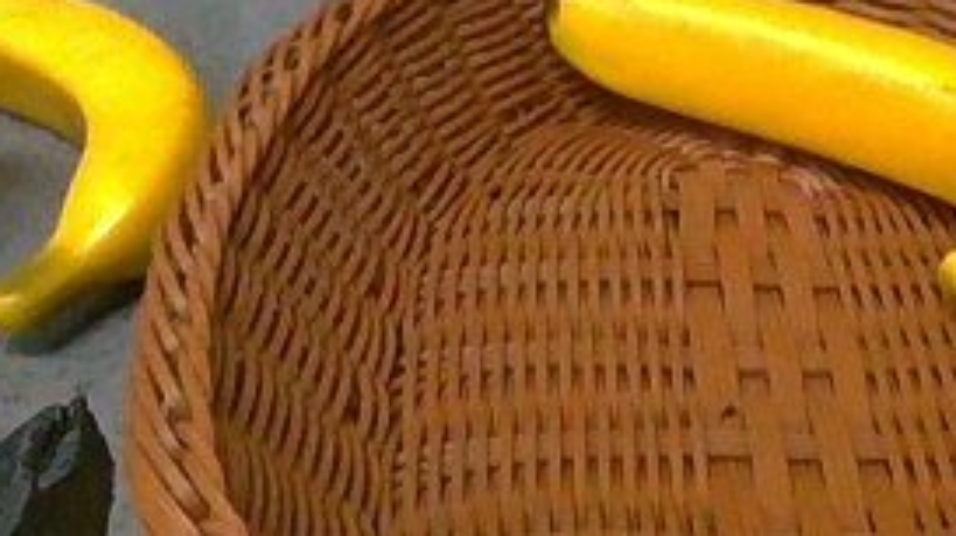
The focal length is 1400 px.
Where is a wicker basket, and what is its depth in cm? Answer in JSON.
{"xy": [572, 429], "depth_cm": 31.3}
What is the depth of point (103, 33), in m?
0.43
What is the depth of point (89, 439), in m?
0.10
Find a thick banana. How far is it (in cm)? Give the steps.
Position in the image: (954, 124)
Edges: (850, 164), (904, 31)
Size in pixels = sqrt((904 - 850)**2 + (164 - 31)**2) = 144 px
Real size ~ 3.9 cm
Depth = focal length * real size / size in pixels = 1400 * 3.9 / 144 = 37.9 cm
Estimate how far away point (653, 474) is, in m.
0.30
